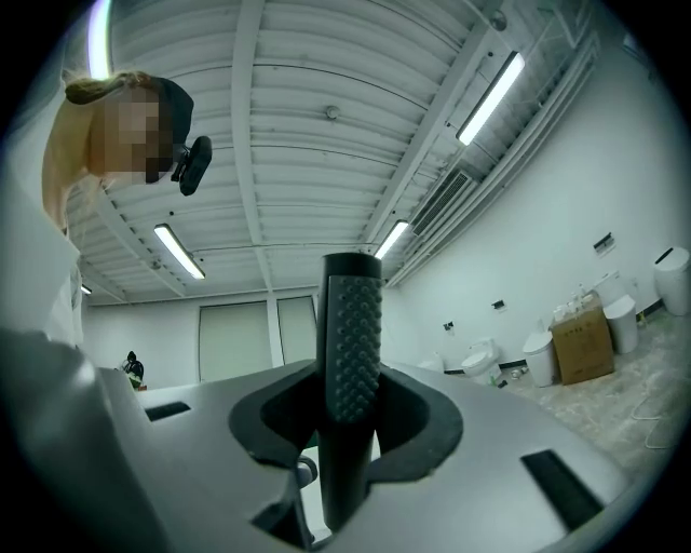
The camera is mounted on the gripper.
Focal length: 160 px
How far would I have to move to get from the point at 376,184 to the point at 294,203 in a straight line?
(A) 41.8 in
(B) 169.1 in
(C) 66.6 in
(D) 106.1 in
A
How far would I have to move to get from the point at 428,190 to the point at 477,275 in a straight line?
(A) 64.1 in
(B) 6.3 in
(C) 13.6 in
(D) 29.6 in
A
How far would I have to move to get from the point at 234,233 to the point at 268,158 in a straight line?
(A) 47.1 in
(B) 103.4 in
A
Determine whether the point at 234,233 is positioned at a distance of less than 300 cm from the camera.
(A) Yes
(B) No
A
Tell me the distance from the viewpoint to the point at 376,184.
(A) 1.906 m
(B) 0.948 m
A
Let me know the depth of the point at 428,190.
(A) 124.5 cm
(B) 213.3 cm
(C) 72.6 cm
B
